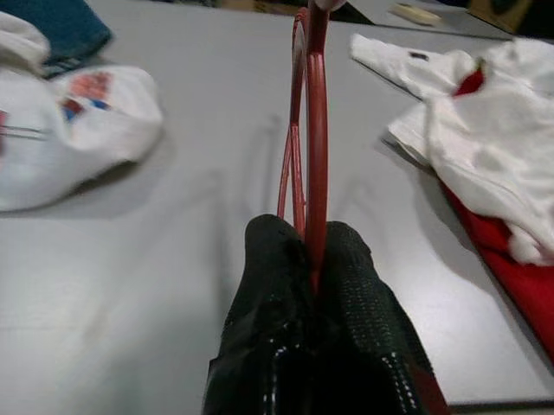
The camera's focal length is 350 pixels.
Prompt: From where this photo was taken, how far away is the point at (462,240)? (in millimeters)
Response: About 257 millimeters from the camera.

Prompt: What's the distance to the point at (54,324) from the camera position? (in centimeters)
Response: Around 17.1 centimeters.

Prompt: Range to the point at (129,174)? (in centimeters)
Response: Maybe 26.4 centimeters.

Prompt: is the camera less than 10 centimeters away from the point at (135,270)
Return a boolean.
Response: false

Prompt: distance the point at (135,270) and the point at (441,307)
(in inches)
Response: Somewhere around 7.1 inches.

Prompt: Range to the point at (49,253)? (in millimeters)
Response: Maybe 201 millimeters.

